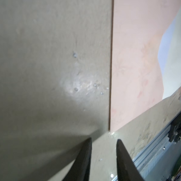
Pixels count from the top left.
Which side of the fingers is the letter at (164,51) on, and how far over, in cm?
right: 7.4
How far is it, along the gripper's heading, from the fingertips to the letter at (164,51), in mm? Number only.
62
